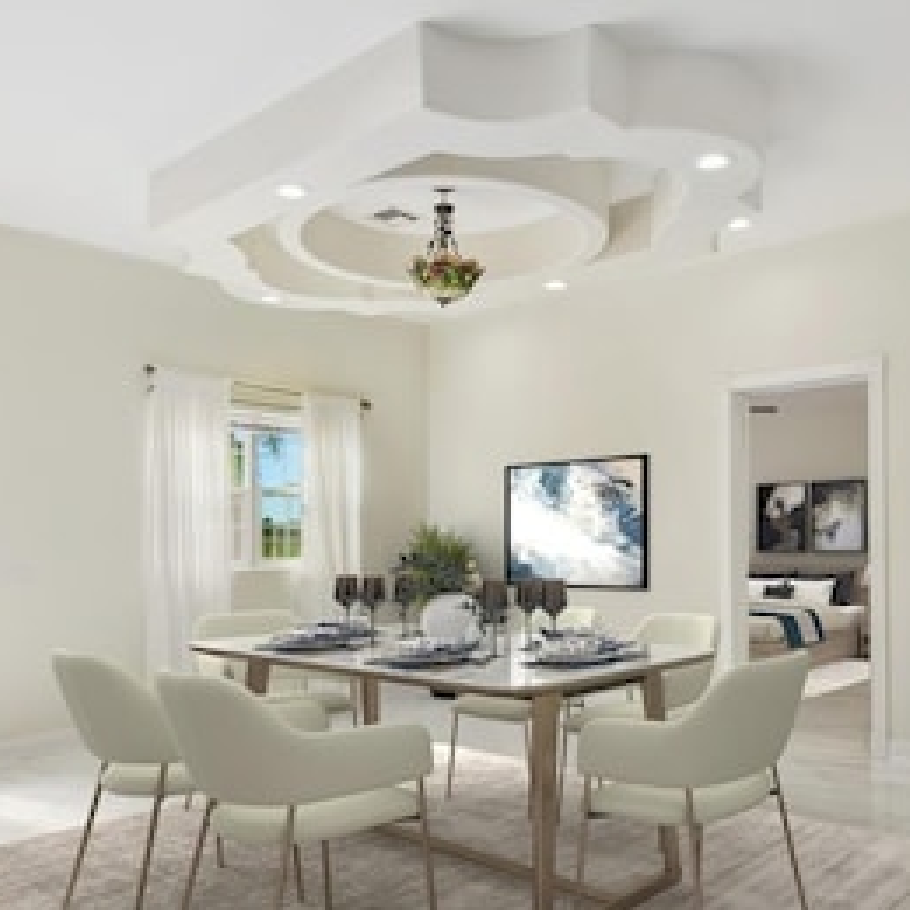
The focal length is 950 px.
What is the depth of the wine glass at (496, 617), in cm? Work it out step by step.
Endpoints: (495, 578), (496, 655)
True size ≈ 29.2 cm
Size in pixels = √((496 − 495)² + (655 − 578)²) = 77 px
Distance from the camera = focal length × true size / size in pixels = 950 × 29.2 / 77 = 360.3 cm
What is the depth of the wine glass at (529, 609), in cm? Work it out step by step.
Endpoints: (529, 576), (531, 650)
True size ≈ 27.5 cm
Size in pixels = √((531 − 529)² + (650 − 576)²) = 74 px
Distance from the camera = focal length × true size / size in pixels = 950 × 27.5 / 74 = 353.0 cm
